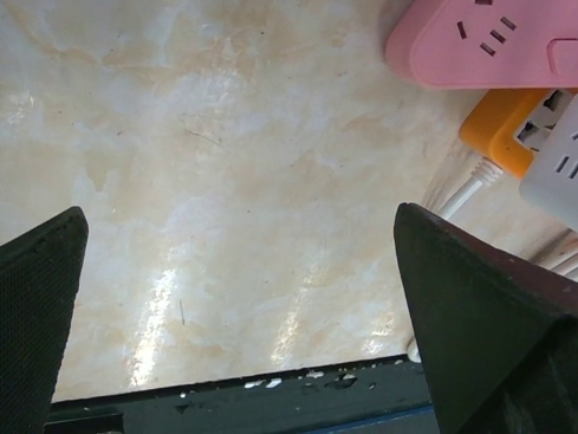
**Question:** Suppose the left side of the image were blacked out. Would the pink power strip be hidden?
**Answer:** no

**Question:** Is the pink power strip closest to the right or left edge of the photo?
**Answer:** right

